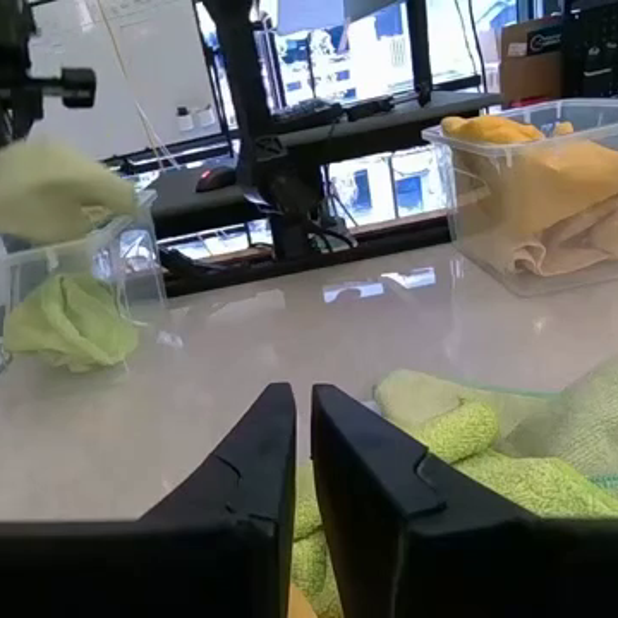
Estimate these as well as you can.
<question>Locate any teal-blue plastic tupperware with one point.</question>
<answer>Not in this picture</answer>
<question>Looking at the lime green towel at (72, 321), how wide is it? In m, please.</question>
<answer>0.124 m</answer>
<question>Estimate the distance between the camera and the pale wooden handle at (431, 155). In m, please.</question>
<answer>Pale wooden handle not found</answer>
